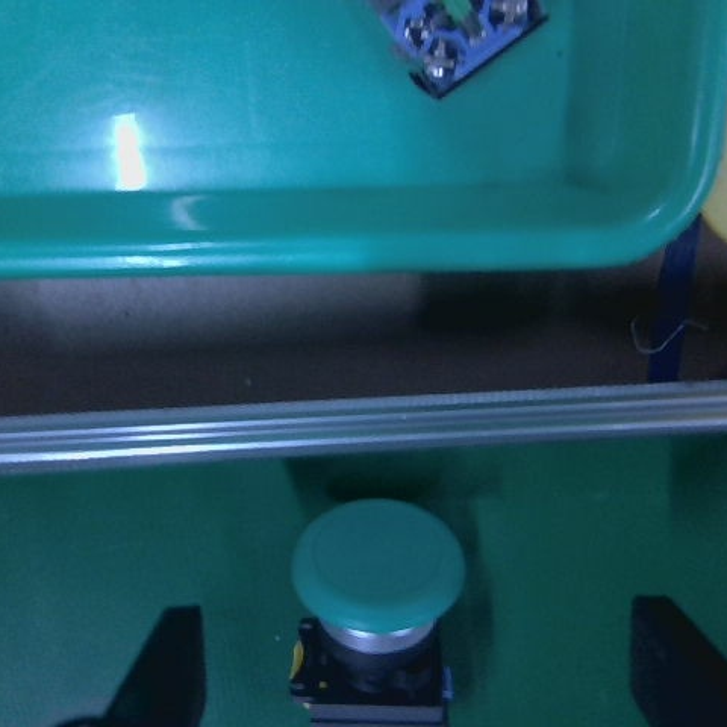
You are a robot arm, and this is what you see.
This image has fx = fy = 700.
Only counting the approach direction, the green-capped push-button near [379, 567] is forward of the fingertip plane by 0.010 metres.
